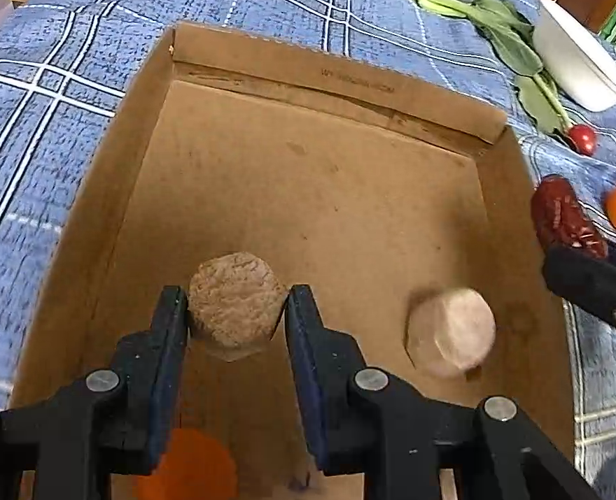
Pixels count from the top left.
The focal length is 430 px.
**Question:** How far does the camera sit from the tan ball @ (234, 300)? (in millimetres) No need to be exact. Just the number.
**Answer:** 114

**Question:** Next: the point at (517, 0) or the cardboard tray @ (329, 91), which is closer to the camera?
**Answer:** cardboard tray @ (329, 91)

**Question:** Distance of the point at (326, 399) from the lens? (in millimetres) No need to be exact. Just the number.
**Answer:** 81

**Question:** How far off is the point at (211, 51) from whoever took this picture? (in millimetres) No need to be exact. Just the number.
**Answer:** 195

